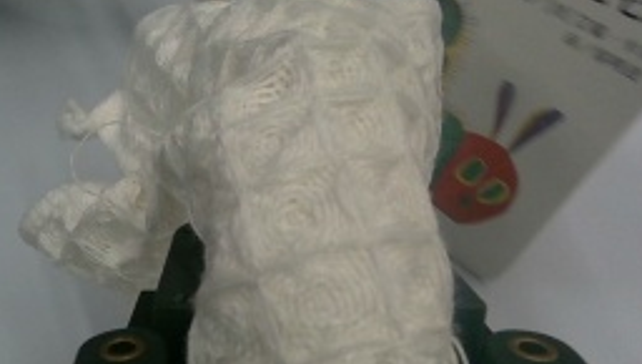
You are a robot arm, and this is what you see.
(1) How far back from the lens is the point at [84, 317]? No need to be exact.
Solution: Approximately 19 centimeters.
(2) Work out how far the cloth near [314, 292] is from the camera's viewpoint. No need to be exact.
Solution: 6 centimeters, roughly.
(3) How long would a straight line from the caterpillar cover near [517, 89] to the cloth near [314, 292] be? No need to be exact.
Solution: Straight line: 12 centimeters.
